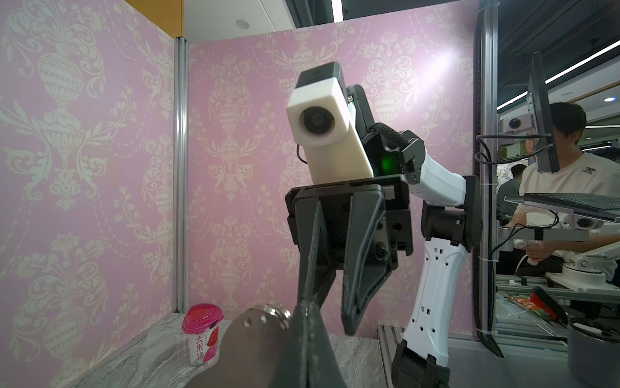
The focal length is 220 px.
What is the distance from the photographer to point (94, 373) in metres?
0.526

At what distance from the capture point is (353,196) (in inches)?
6.26

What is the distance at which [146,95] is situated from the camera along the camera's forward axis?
69.8 cm

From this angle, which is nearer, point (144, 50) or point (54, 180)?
point (54, 180)

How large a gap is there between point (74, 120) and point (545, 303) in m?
1.462

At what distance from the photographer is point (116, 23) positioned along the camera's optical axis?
609 millimetres

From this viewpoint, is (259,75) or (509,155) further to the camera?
(259,75)

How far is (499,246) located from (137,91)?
3.712 ft

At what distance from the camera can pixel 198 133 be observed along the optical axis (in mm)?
826

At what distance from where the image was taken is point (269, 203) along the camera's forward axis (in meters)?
0.772

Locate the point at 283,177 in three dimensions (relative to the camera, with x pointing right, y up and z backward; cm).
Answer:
(-8.5, 4.4, -76.0)

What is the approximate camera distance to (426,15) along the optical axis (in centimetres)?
66.1

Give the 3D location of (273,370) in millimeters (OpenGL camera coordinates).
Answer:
(-15, -75, -98)

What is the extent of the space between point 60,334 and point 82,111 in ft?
1.619

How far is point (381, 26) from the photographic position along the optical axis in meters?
0.688

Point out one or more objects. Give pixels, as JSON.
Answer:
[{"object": "keyring", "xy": [248, 339]}]

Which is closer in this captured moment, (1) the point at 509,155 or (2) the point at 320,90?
(2) the point at 320,90

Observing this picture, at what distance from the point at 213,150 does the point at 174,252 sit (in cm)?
38.6
